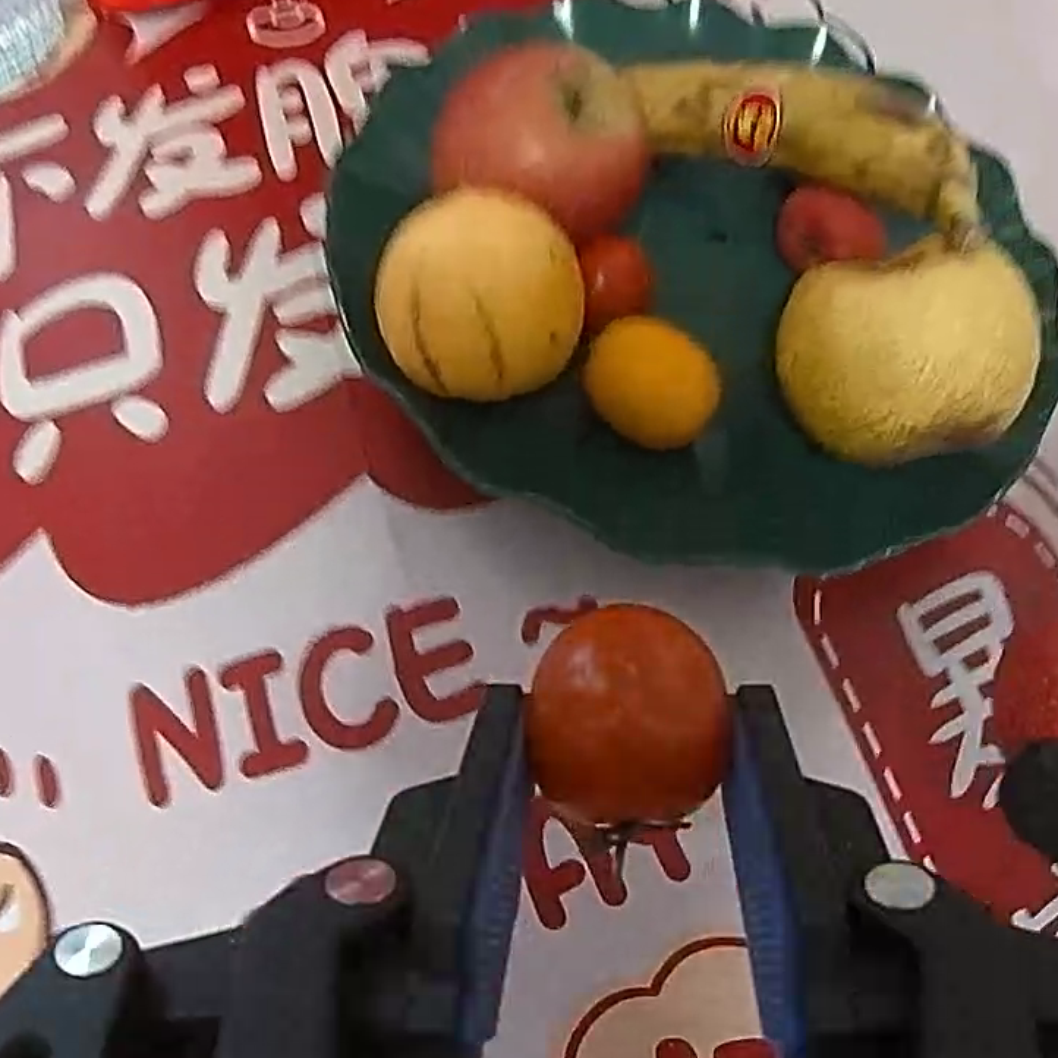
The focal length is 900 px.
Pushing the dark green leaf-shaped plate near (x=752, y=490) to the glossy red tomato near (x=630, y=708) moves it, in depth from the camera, closer
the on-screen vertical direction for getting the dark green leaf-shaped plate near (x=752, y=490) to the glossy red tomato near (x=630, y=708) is down
